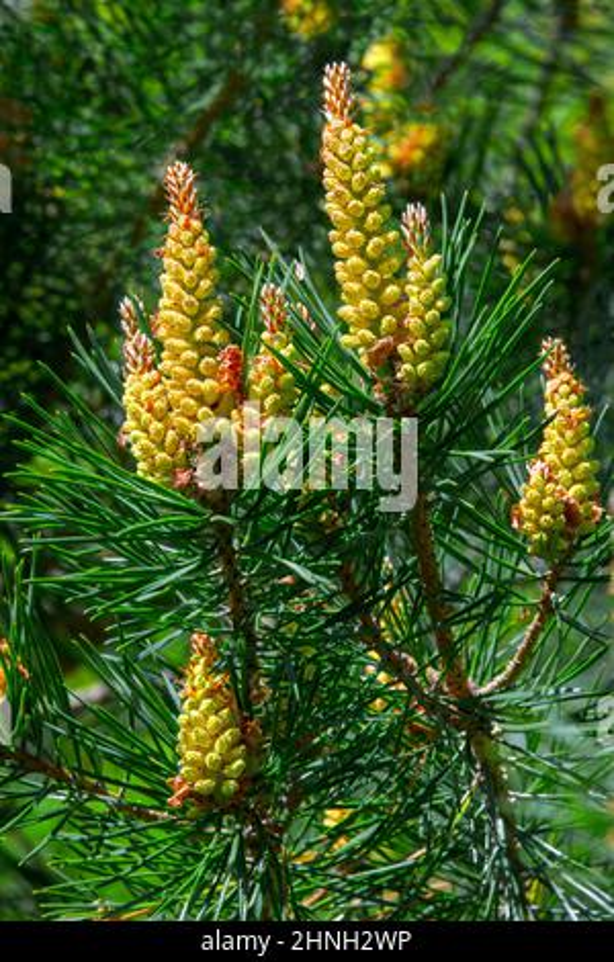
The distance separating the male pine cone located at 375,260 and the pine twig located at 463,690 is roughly 10.1 centimetres.
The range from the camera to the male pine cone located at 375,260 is 40.9 centimetres.
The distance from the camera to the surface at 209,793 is 44.3 centimetres.
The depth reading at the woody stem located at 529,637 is 46.0 centimetres.
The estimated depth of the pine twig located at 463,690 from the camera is 46.6 centimetres.
